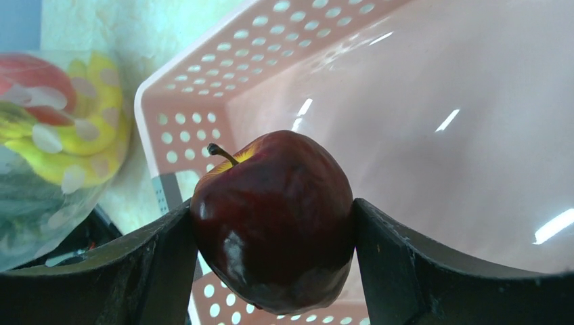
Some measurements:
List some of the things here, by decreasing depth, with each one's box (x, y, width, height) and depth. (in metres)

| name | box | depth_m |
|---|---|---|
| yellow banana | [67, 60, 27, 58] | 0.306 |
| yellow banana | [5, 116, 124, 72] | 0.287 |
| yellow banana | [54, 52, 69, 104] | 0.281 |
| clear plastic bag | [0, 51, 131, 221] | 0.264 |
| red fruit | [0, 53, 76, 72] | 0.261 |
| pink plastic basket | [135, 0, 439, 325] | 0.175 |

